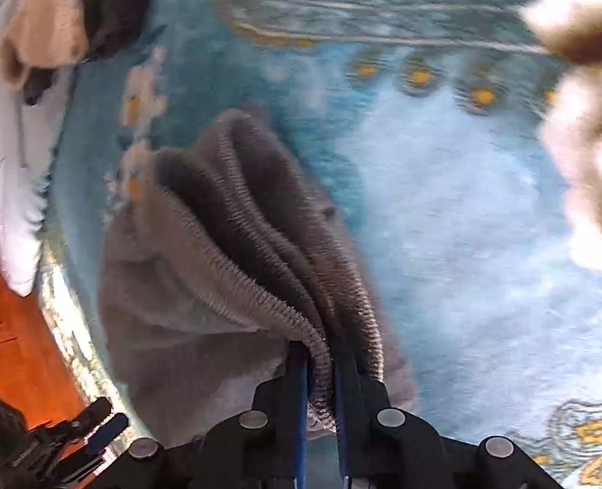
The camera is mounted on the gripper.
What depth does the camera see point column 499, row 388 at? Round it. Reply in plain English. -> I'd say 5 in.
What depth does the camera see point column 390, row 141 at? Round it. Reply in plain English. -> I'd say 6 in.
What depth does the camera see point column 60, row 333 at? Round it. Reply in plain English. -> I'd say 29 in.
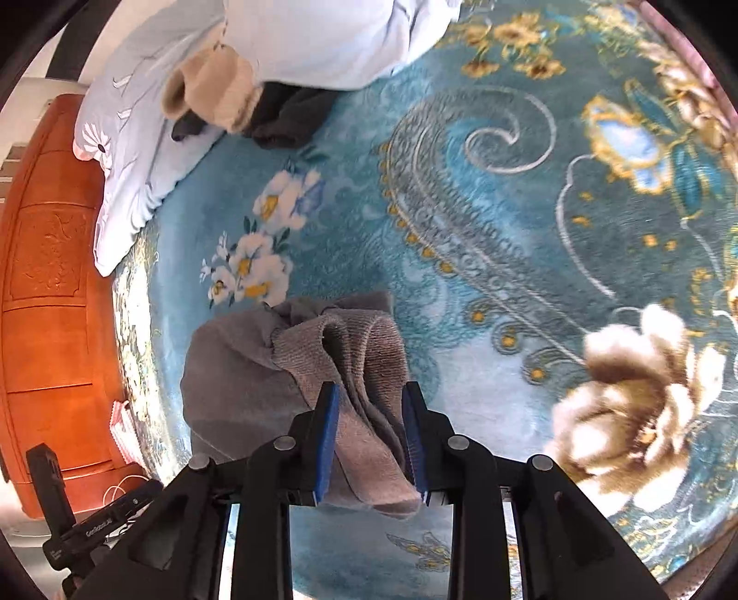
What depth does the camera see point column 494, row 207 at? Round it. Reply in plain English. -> I'd say 6 in.
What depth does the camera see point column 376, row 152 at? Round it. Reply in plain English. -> I'd say 8 in.
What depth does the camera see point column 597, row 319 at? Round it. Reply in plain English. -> I'd say 5 in.
